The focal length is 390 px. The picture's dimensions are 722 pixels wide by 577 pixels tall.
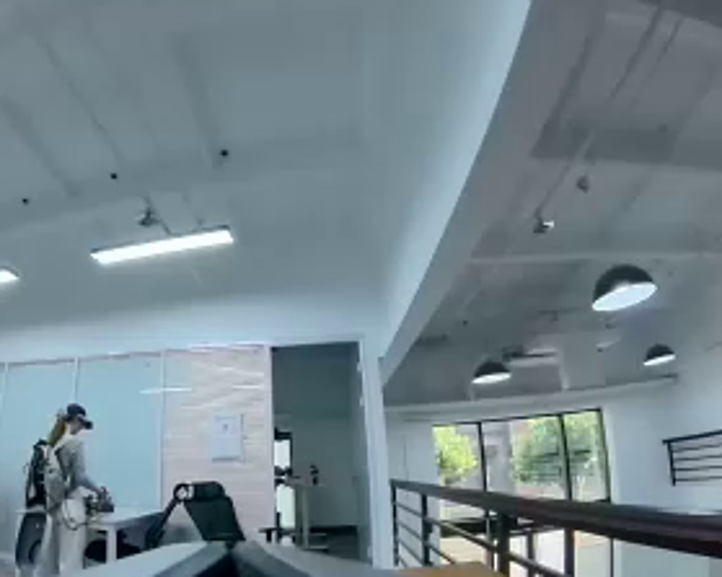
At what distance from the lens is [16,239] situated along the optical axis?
2.977 metres

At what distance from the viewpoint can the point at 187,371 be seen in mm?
3419

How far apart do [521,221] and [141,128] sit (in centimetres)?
365.1

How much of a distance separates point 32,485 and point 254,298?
261.5cm

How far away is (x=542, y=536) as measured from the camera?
19.658 feet

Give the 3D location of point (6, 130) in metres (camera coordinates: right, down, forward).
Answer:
(-2.655, -1.412, 2.199)

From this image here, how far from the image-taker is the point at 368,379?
11.762 feet

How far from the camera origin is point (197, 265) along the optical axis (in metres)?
3.891

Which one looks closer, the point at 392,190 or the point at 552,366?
the point at 392,190

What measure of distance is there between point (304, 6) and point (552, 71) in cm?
178.3

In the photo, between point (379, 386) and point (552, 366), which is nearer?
point (379, 386)

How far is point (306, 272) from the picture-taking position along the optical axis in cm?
396.0

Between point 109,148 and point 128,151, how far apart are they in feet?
0.509

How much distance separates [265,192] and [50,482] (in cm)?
297.6

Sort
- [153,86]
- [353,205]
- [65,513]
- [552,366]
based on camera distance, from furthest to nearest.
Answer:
[552,366], [353,205], [153,86], [65,513]

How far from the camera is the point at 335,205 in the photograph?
12.449ft

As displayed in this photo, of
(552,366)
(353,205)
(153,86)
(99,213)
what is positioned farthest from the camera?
(552,366)

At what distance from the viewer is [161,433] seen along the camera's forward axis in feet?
10.234

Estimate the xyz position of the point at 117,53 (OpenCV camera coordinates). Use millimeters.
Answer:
(-1476, -1651, 2104)

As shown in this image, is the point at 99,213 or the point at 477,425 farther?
the point at 477,425

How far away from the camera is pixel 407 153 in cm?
243.9

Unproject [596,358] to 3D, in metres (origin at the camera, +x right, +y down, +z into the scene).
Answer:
(3.506, 0.910, 5.664)

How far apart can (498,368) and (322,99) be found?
402.1 centimetres
